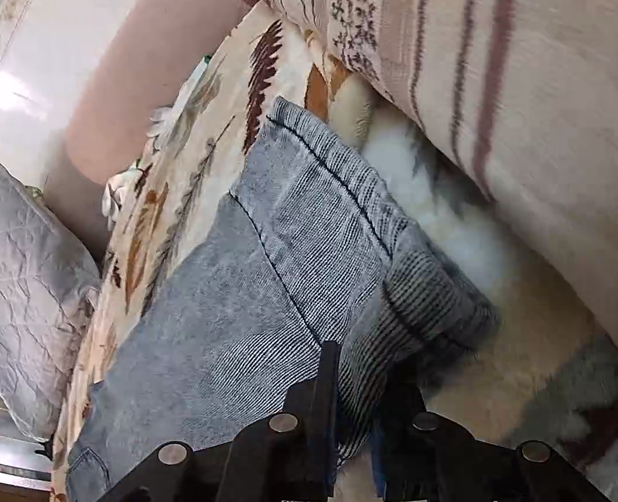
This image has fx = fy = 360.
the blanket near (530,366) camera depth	9.2 cm
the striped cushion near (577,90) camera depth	4.6 cm
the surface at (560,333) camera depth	8.8 cm
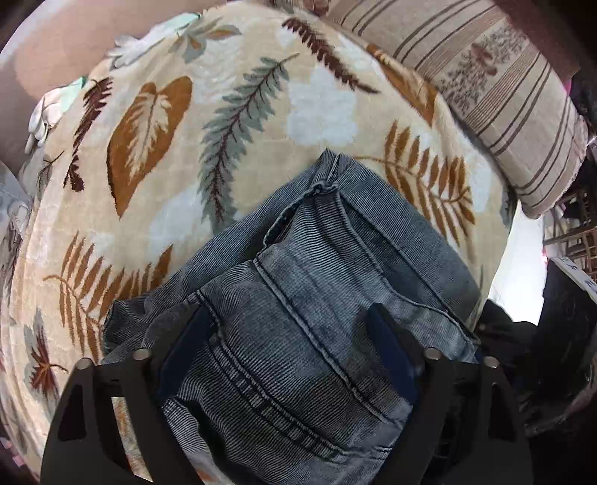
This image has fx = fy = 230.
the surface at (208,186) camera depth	18.9 cm
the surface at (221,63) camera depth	22.4 cm
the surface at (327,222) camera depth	15.7 cm
